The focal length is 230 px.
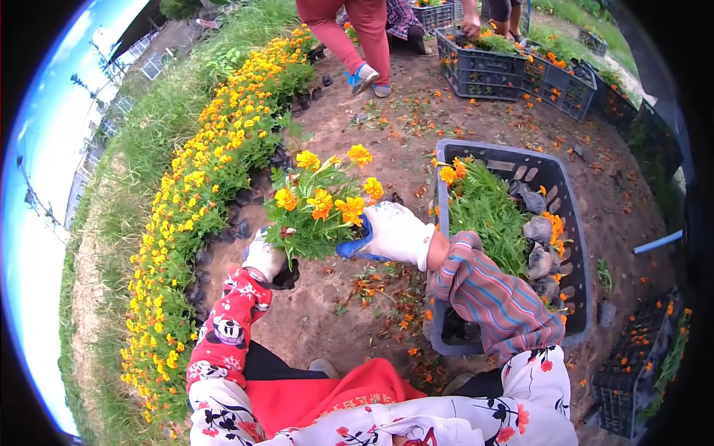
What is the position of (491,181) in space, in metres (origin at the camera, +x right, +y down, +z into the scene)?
(0.326, -0.130, 0.454)

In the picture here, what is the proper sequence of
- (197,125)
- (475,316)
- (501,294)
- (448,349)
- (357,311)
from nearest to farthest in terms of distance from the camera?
(501,294), (475,316), (448,349), (357,311), (197,125)

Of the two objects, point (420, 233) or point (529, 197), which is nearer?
point (420, 233)

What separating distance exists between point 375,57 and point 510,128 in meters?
0.70

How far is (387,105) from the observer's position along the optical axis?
959mm

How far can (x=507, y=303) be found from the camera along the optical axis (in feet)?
0.72

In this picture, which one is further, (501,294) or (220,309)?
(220,309)

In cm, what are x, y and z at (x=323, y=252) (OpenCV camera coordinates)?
(-4.1, 2.2, 31.8)

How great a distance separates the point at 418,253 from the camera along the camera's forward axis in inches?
10.13

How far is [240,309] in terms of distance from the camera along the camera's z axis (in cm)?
31.8

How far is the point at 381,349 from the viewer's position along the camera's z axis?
580 millimetres

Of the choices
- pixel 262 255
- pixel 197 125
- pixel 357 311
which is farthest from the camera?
pixel 197 125

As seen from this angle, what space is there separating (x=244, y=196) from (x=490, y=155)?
0.90 m

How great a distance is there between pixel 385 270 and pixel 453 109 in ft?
2.69

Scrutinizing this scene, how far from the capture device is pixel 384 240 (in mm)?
280

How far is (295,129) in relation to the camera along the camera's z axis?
30.15 inches

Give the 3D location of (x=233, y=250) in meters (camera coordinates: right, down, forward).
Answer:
(-0.531, 0.065, 0.918)

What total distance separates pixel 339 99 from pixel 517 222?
1075 mm

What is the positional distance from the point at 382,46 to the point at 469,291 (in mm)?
1109

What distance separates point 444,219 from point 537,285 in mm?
259

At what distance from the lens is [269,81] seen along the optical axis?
2.964 ft

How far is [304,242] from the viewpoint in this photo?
325 mm

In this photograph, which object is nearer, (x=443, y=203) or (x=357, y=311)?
(x=443, y=203)
